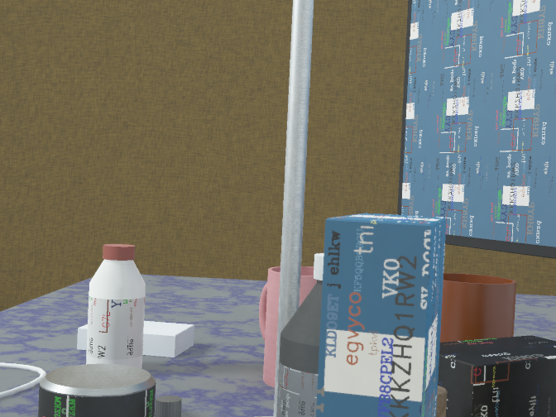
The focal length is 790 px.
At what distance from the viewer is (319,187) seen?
2828 mm

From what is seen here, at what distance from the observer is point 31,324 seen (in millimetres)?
976

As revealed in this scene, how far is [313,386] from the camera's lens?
41.1 cm

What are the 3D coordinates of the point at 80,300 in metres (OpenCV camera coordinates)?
(-0.292, 0.137, 1.180)

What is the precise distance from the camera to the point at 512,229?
0.843 metres

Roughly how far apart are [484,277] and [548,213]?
130 mm

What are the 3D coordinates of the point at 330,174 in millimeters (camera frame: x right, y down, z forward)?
(188, -123, 2821)

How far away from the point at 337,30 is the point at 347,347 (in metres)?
2.607

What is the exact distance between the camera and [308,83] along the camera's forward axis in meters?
0.521

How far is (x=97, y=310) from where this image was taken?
2.441 ft

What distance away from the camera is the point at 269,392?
705 mm

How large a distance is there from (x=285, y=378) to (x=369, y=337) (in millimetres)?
139

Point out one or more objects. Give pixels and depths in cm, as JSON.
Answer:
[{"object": "bottle", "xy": [116, 309], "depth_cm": 74.1}, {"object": "can", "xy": [97, 391], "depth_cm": 56.1}]

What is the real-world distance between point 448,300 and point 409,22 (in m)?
0.474

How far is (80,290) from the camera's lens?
1283 mm

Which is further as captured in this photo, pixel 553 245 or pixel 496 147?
pixel 496 147

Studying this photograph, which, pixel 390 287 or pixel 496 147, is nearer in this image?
pixel 390 287
